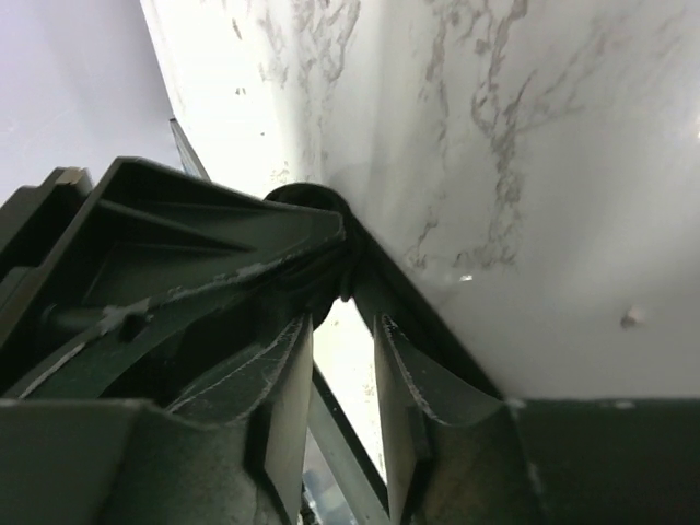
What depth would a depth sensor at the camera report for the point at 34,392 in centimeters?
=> Measured from the camera, the point at 34,392 is 9.1 cm away.
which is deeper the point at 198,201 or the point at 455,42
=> Between the point at 455,42 and the point at 198,201, the one that lies farther from the camera is the point at 198,201.
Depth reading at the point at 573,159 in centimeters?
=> Along the camera's viewing axis, the point at 573,159 is 7.3 cm out.
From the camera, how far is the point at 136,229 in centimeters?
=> The camera depth at the point at 136,229 is 13.2 cm.
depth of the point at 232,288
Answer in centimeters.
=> The point at 232,288 lies at roughly 13.0 cm from the camera.
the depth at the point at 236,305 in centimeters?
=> The range from the camera to the point at 236,305 is 14.8 cm.
